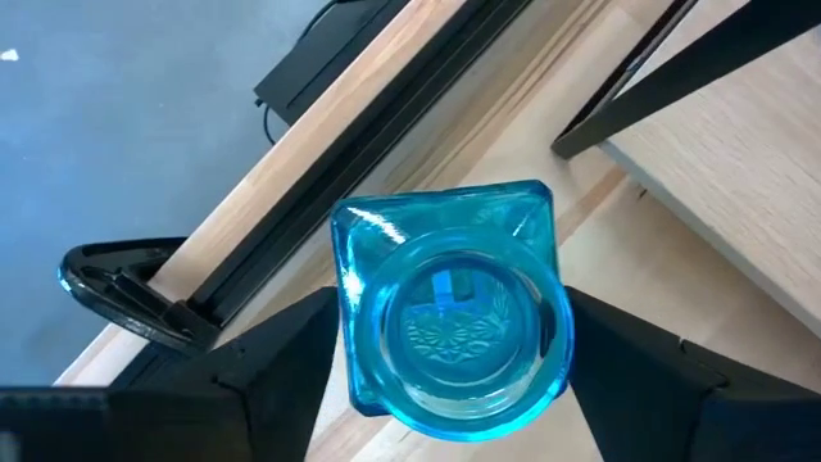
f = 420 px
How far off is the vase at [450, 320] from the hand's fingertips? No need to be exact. 0.02m
